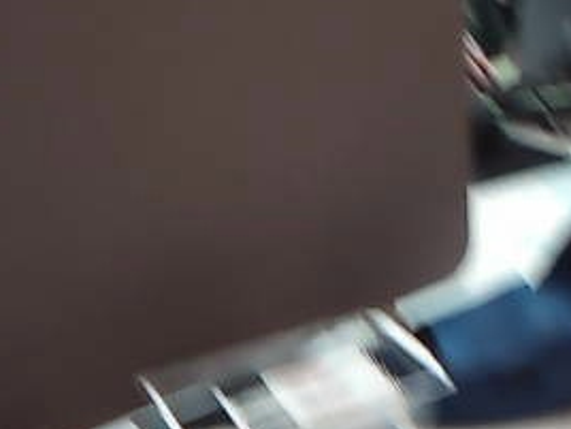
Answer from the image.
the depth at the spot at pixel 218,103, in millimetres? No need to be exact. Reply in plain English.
Seen from the camera, the spot at pixel 218,103 lies at a depth of 693 mm.
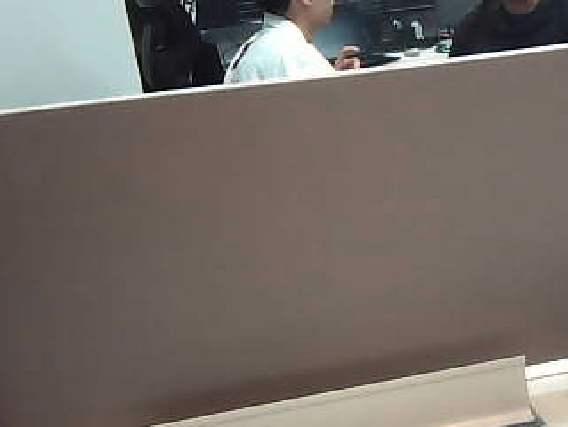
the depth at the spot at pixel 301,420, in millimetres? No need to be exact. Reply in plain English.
Seen from the camera, the spot at pixel 301,420 lies at a depth of 763 mm.
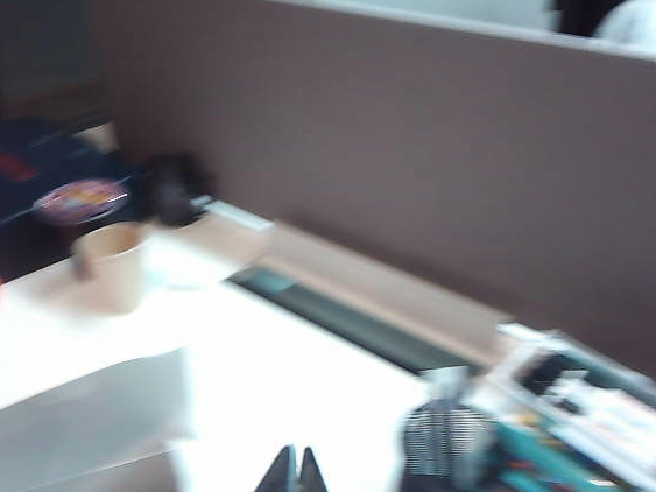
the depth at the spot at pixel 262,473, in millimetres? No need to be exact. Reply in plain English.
Seen from the camera, the spot at pixel 262,473 lies at a depth of 492 mm.
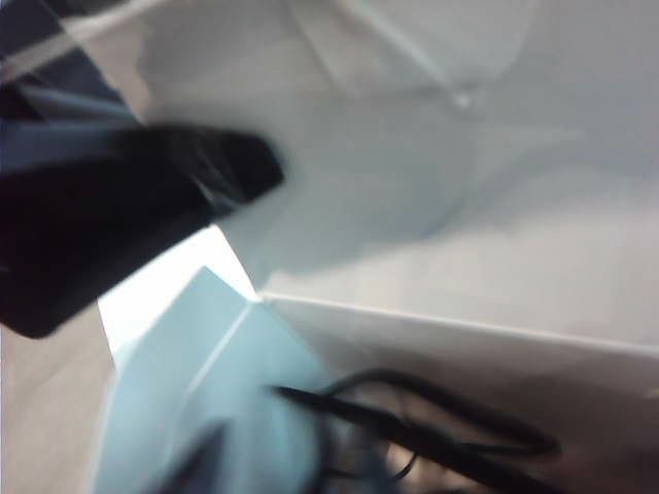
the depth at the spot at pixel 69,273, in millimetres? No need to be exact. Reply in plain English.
Seen from the camera, the spot at pixel 69,273 lies at a depth of 107 mm.
